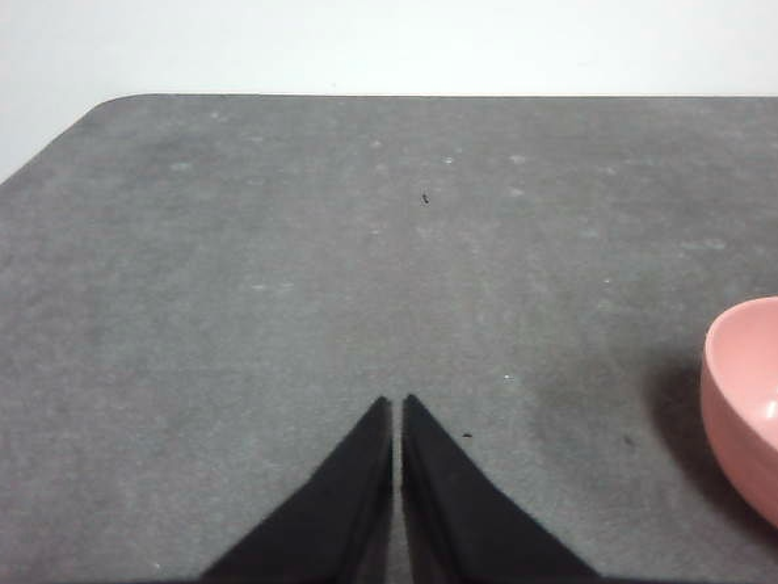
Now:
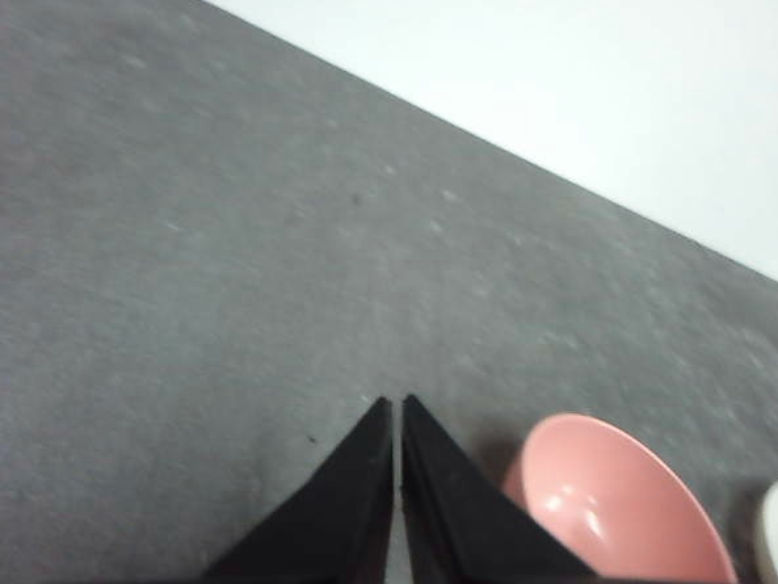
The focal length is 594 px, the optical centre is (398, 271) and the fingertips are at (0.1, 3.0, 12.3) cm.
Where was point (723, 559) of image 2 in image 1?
out of view
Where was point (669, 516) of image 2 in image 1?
out of view
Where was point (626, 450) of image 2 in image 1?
out of view
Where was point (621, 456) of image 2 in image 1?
out of view
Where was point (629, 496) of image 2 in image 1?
out of view
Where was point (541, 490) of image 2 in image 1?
[750, 400]
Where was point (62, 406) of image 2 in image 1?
[207, 482]
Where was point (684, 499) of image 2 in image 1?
out of view
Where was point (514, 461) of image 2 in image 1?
[702, 383]
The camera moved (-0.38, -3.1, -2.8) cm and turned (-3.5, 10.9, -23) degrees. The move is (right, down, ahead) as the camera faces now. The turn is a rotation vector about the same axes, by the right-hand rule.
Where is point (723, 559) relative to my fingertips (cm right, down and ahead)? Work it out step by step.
Match in image 1: out of view, so can't triangulate
Depth by eye ≈ 29.1 cm
Right of the camera = (x - centre x) * depth / focal length = (723 - 398) * 29.1 / 594 = 15.9 cm
Down from the camera = (y - centre y) * depth / focal length = (559 - 271) * 29.1 / 594 = 14.1 cm
Offset = (right, down, depth) - fingertips = (15.9, 14.1, 29.1) - (0.1, 3.0, 12.3) = (15.8, 11.1, 16.8) cm
Between the fingers? no
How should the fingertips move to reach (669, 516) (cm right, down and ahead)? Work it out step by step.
Match in image 1: out of view, so can't triangulate
Depth by eye ≈ 31.5 cm
Right of the camera = (x - centre x) * depth / focal length = (669 - 398) * 31.5 / 594 = 14.4 cm
Down from the camera = (y - centre y) * depth / focal length = (516 - 271) * 31.5 / 594 = 13.0 cm
Offset = (right, down, depth) - fingertips = (14.4, 13.0, 31.5) - (0.1, 3.0, 12.3) = (14.3, 10.0, 19.2) cm
Between the fingers? no
